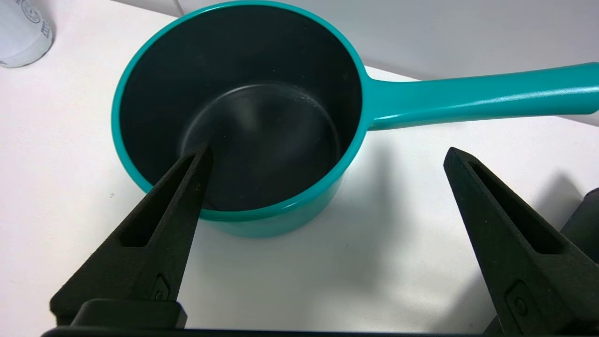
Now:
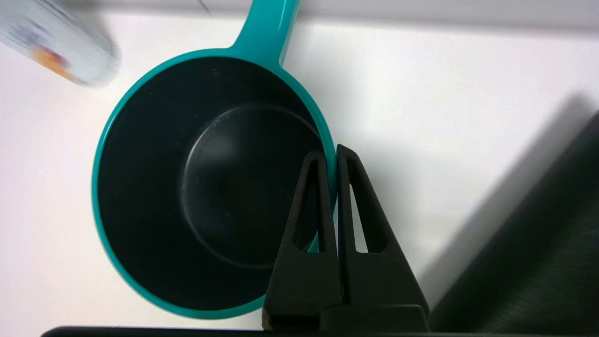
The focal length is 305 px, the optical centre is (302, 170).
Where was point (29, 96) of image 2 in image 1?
out of view
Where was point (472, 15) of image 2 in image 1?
[467, 70]
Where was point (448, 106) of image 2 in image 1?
[436, 160]
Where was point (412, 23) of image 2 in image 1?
[404, 66]
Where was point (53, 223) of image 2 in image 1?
out of view
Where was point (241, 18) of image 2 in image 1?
hidden
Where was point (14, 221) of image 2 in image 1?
out of view
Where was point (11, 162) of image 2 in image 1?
out of view
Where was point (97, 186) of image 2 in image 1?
on the gripper
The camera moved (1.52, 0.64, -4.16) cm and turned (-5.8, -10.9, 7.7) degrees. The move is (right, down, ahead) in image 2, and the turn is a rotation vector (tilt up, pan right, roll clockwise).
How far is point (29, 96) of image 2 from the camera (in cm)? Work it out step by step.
Match in image 1: out of view, so can't triangulate
Depth: about 32.8 cm
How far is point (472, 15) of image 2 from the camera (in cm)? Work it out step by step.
Match in image 1: (467, 70)
Lens distortion: small
With the camera's turn undone = (467, 70) rotated by (5.8, 10.9, -7.7) degrees = (541, -12)
Parallax in x = 541 - 472 = 69 px
Pixels from centre = 541 - 302 = 239 px
Depth = (focal length * move right - pixels from centre * move ahead) / parallax = (305 * 1.52 - 239 * (-4.16)) / 69 = (463.6 - (-994.24)) / 69 = 1457.84 / 69 = 21.1 cm
